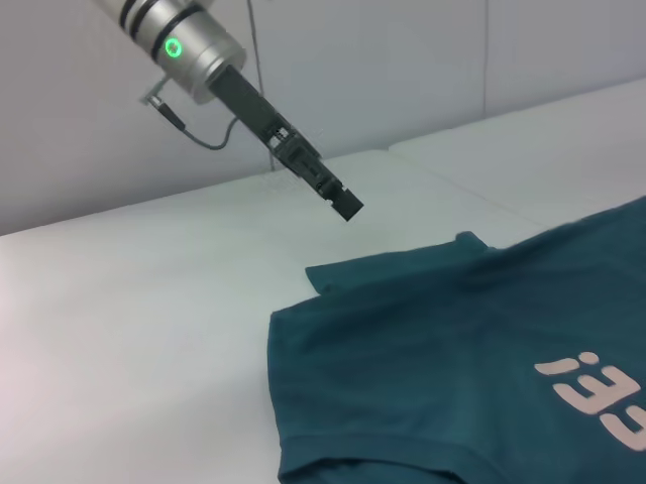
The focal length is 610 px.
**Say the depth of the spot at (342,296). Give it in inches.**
22.8

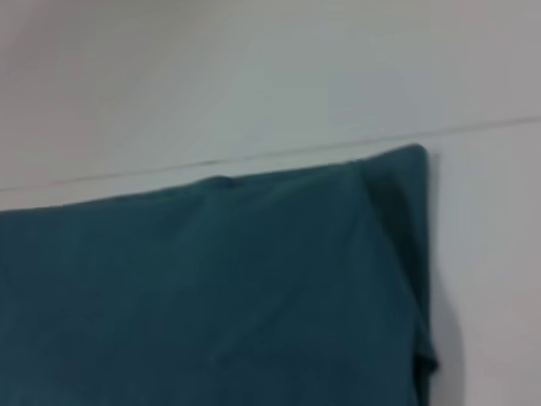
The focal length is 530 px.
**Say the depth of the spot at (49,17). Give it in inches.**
35.4

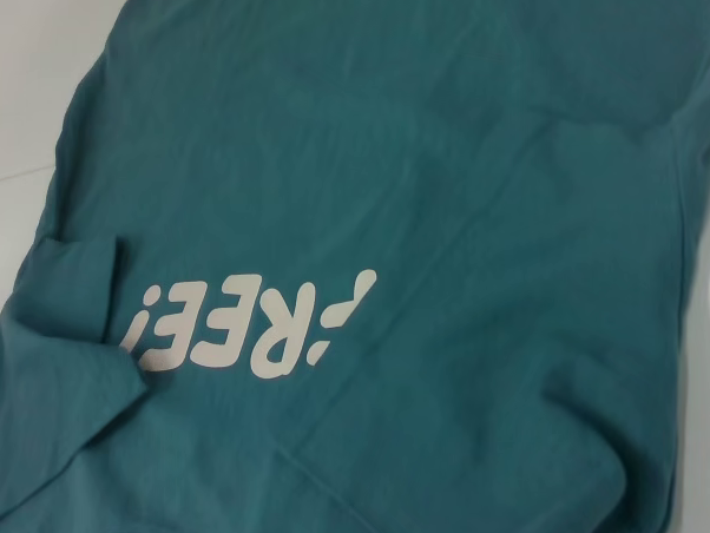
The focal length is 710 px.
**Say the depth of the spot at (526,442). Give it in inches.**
10.0

